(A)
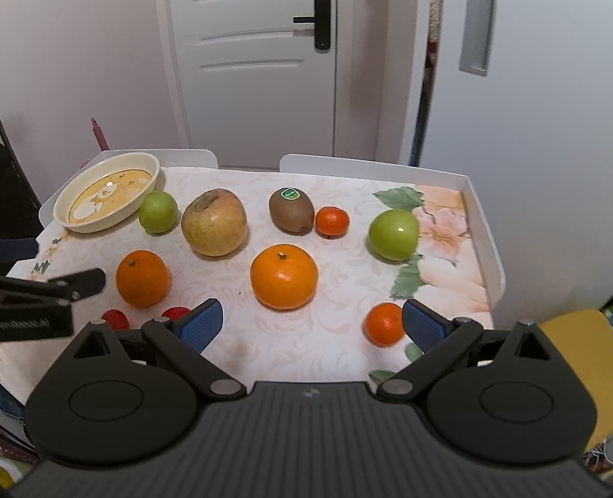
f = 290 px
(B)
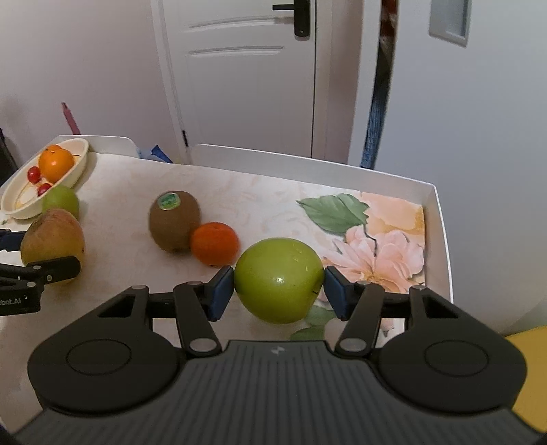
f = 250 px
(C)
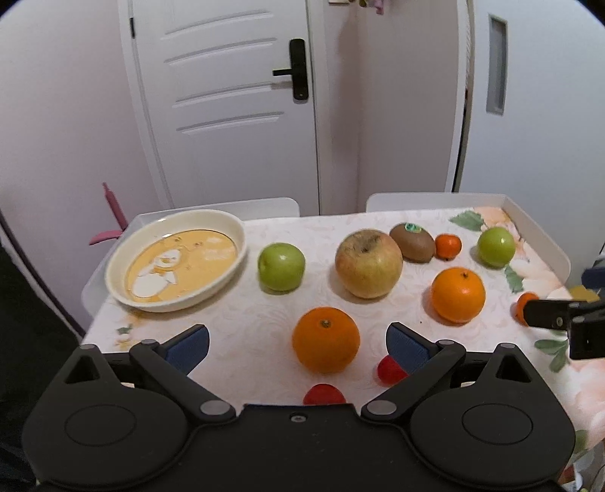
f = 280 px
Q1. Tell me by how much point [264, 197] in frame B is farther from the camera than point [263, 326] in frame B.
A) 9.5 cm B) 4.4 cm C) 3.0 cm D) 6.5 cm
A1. A

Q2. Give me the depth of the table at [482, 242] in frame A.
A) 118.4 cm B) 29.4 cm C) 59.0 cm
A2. B

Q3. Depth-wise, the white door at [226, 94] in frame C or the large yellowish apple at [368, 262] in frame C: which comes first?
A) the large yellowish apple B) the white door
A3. A

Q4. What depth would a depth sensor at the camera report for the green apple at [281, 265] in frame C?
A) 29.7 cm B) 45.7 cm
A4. A

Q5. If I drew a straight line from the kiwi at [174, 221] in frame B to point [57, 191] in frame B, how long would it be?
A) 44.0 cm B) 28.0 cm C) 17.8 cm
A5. C

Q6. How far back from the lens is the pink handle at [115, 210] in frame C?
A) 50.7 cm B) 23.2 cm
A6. A

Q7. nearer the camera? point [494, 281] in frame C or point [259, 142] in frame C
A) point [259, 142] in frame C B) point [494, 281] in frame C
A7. B

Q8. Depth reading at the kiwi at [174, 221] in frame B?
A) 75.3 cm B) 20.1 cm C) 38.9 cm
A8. B

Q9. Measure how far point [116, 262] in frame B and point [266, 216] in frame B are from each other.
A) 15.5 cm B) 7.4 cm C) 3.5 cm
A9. A

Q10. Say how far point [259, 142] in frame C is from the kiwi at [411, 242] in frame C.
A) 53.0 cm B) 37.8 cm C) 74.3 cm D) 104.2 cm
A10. D

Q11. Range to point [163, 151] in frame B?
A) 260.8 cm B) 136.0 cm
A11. B

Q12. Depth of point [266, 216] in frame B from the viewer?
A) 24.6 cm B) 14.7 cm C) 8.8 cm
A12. A

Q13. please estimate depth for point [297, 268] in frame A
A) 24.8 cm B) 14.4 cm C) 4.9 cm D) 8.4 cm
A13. A

